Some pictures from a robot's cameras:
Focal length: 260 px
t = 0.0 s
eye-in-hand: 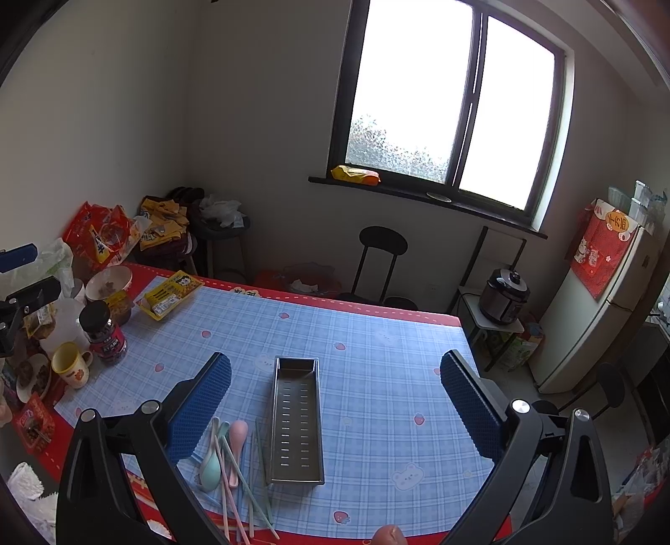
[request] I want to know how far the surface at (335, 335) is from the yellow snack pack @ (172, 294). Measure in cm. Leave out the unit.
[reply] 48.2
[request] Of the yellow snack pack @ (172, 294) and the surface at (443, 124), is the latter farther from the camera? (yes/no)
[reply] Yes.
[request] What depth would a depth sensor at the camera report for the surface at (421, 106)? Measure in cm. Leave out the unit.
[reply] 110.9
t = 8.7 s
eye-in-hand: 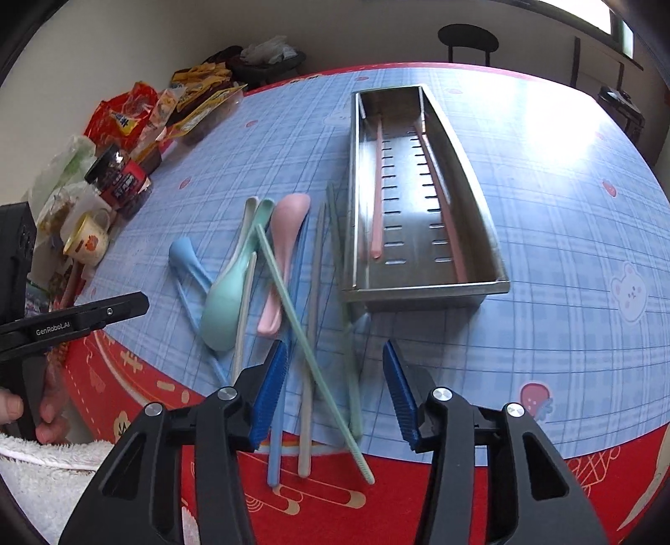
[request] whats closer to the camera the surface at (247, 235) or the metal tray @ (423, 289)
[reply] metal tray @ (423, 289)
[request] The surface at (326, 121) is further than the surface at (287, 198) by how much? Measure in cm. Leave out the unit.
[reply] 8.3
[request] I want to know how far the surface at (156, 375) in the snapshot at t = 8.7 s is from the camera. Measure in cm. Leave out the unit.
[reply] 20.1
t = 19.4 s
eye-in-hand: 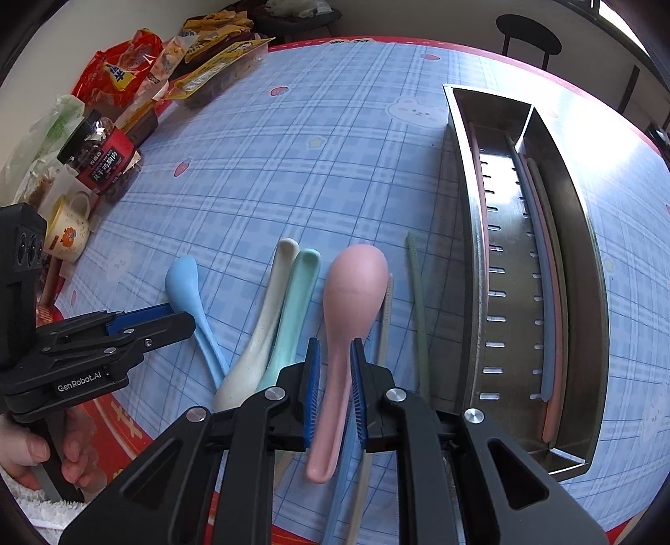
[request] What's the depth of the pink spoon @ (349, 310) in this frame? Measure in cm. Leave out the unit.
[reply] 13.8
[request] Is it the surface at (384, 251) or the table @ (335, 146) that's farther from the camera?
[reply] table @ (335, 146)
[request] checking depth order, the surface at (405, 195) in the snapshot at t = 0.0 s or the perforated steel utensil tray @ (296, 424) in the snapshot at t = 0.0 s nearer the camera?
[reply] perforated steel utensil tray @ (296, 424) in the snapshot at t = 0.0 s
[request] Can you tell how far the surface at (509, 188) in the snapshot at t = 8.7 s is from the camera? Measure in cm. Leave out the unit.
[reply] 19.1
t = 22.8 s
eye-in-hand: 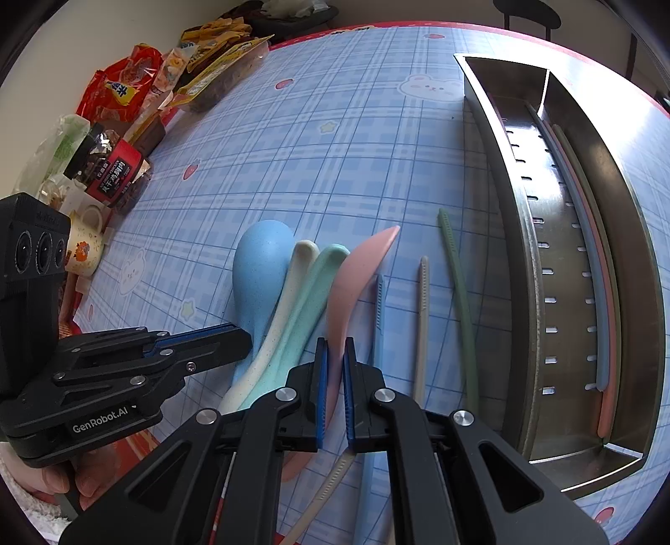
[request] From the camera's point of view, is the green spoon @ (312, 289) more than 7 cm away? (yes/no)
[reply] Yes.
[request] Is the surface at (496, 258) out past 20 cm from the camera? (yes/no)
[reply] No.
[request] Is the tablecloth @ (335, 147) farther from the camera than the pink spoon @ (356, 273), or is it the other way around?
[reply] tablecloth
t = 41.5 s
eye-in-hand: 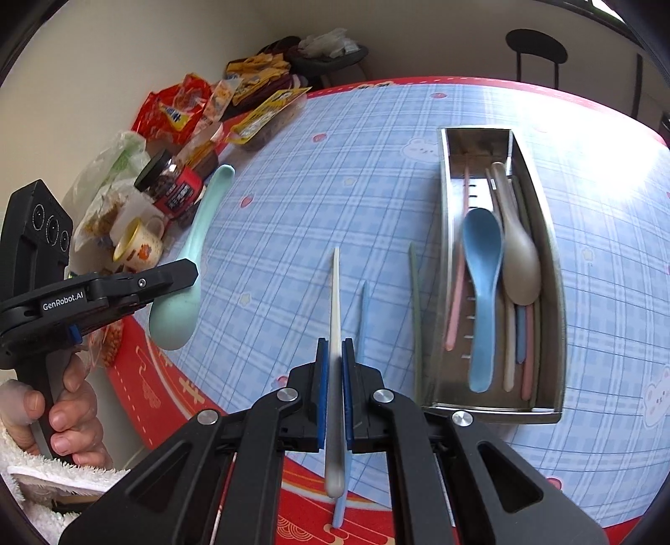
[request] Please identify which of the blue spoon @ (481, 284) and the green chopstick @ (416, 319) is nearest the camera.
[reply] blue spoon
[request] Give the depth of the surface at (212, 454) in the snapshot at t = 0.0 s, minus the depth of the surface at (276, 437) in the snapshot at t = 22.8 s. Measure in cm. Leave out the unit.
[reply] 28.8
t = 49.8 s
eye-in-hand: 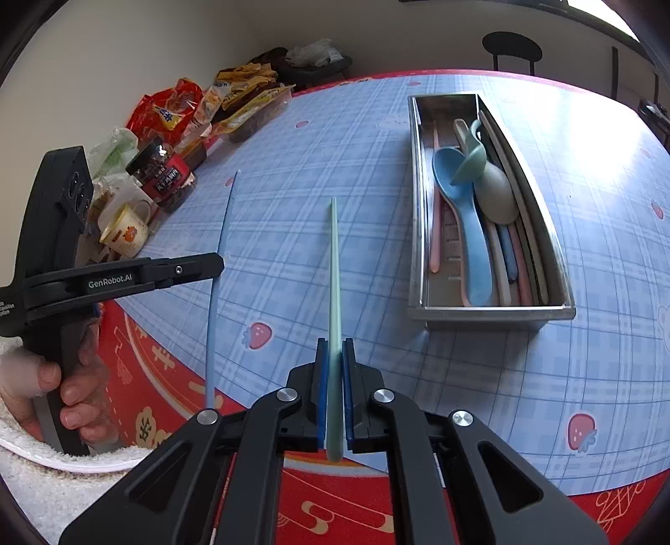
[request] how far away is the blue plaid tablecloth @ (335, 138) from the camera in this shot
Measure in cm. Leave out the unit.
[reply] 32.3
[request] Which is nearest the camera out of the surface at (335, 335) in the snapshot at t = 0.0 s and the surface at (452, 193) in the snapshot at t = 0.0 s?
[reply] surface at (335, 335) in the snapshot at t = 0.0 s
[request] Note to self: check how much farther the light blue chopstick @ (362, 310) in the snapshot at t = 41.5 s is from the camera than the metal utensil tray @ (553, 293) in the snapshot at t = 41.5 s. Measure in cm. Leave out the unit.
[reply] 9.2
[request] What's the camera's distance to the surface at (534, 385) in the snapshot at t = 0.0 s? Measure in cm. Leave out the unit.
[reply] 136.8
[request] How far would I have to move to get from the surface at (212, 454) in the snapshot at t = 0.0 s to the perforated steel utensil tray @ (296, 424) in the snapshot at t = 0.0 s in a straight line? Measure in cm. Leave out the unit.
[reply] 18.0
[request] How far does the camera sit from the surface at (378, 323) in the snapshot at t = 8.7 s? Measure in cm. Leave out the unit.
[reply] 17.2
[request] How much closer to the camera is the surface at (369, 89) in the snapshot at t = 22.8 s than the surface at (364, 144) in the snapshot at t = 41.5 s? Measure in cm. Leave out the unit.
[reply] 13.5
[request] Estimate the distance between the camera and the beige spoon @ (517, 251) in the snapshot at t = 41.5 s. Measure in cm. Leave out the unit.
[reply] 16.4
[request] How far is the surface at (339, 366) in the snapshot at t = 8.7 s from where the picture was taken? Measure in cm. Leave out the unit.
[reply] 16.5
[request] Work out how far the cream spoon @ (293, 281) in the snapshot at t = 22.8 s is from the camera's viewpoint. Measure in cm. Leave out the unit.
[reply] 14.2
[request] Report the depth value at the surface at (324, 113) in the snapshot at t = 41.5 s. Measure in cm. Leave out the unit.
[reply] 42.5
